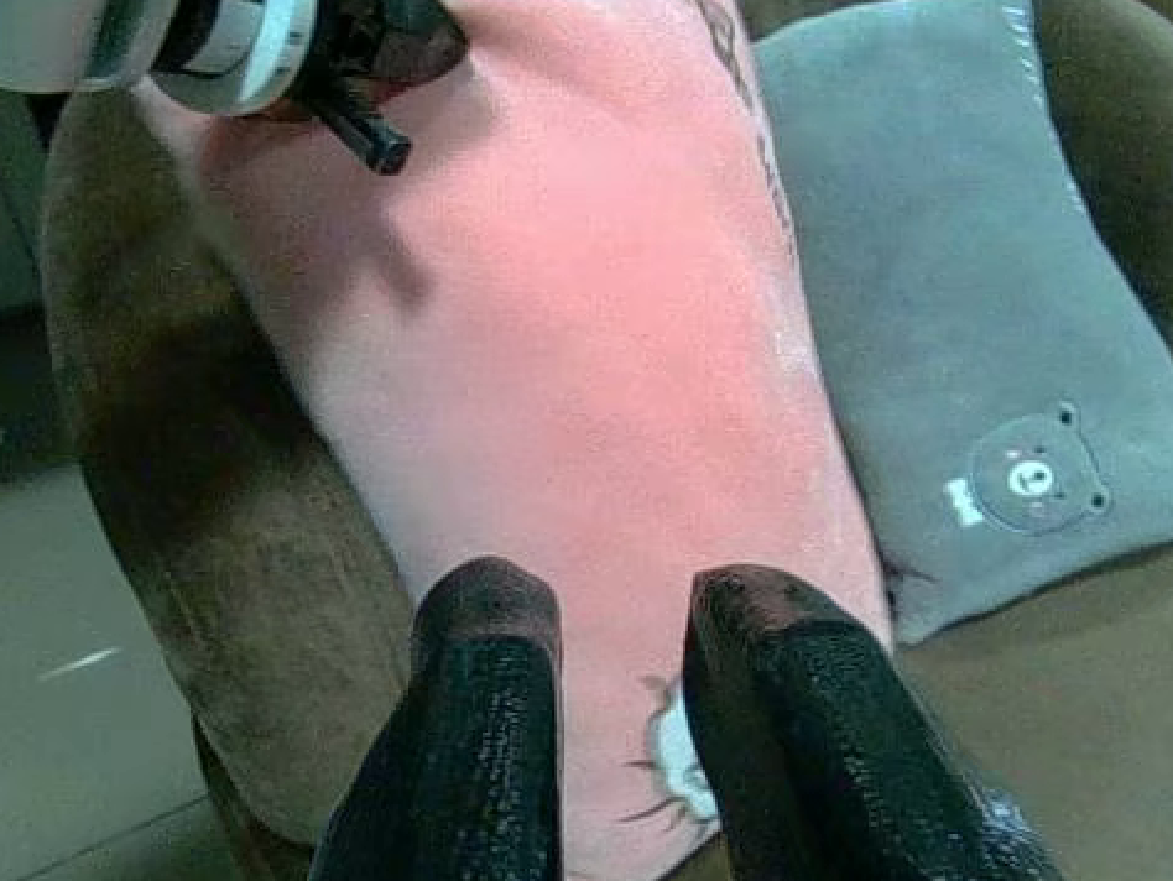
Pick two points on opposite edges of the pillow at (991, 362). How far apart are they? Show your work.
Real span ≈ 37.7 cm
Edges: (860, 7), (1069, 572)
Span in the image = √((1069 − 860)² + (572 − 7)²) = 602 px
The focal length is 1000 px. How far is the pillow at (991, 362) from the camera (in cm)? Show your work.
Distance from the camera = focal length × real span ÷ span in the image = 1000 × 37.7 ÷ 602 = 62.6 cm
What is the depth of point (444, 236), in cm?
37.6
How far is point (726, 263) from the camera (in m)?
0.428
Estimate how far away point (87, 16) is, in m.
0.227
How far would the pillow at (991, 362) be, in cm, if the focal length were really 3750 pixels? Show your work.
Distance from the camera = focal length × real span ÷ span in the image = 3750 × 37.7 ÷ 602 = 234.8 cm
